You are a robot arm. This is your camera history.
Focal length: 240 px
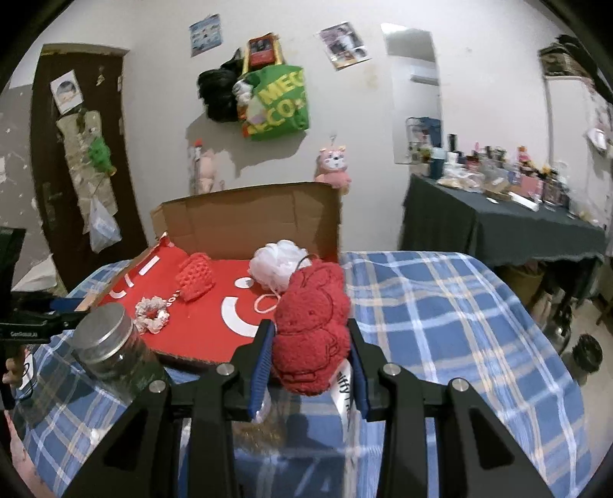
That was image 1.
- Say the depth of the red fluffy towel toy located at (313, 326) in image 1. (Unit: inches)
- 3.9 inches.
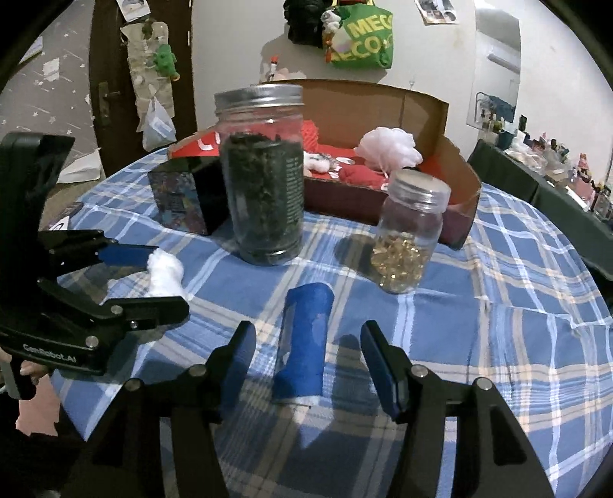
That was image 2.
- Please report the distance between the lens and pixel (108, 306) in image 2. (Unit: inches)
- 3.4 inches.
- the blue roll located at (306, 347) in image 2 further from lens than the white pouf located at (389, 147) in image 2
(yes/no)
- No.
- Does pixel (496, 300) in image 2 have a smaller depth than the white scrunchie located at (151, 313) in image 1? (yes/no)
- Yes.
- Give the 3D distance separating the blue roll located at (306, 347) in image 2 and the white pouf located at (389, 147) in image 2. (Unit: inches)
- 11.2 inches.
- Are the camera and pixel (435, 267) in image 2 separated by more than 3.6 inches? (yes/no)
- Yes.
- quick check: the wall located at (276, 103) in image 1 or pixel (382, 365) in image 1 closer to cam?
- Pixel (382, 365) in image 1.
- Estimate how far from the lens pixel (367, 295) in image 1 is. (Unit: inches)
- 12.6 inches.
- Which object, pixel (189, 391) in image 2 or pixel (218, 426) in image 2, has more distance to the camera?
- Pixel (218, 426) in image 2.
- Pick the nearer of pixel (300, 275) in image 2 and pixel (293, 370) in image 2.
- Pixel (293, 370) in image 2.
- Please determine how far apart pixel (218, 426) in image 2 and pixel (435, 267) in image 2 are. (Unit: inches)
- 7.5 inches.
